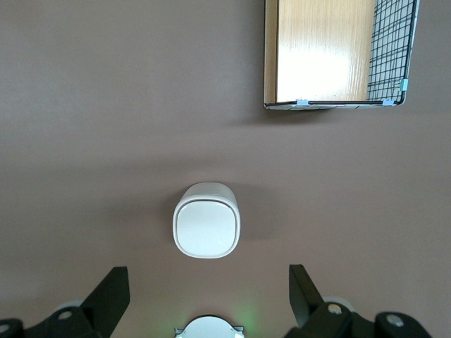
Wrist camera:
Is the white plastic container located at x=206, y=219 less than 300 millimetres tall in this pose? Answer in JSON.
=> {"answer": true}
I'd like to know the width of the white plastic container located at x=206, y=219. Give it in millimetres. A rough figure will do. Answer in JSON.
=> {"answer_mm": 132}
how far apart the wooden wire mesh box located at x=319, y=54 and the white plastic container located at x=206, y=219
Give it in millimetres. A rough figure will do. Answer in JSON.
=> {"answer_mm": 357}
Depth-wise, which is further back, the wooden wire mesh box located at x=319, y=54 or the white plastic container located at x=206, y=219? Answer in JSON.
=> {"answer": "white plastic container"}
